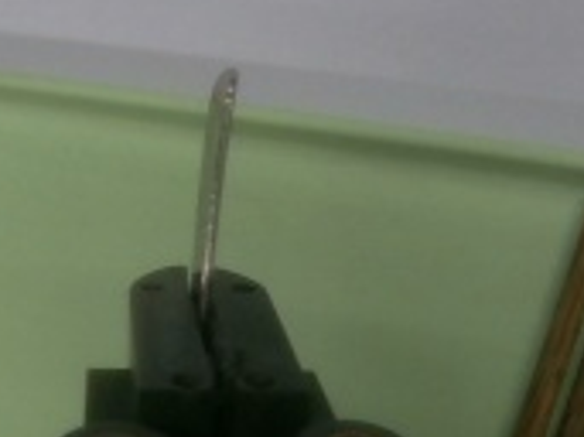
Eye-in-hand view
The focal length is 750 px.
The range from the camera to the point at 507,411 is 164 mm.
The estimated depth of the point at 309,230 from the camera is 165 mm.
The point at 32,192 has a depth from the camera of 172 mm.
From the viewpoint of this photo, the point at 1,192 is 173 mm away.
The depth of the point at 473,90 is 161 mm.
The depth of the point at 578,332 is 159 mm.
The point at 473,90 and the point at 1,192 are 107 mm apart.
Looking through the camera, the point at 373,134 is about 157 mm away.
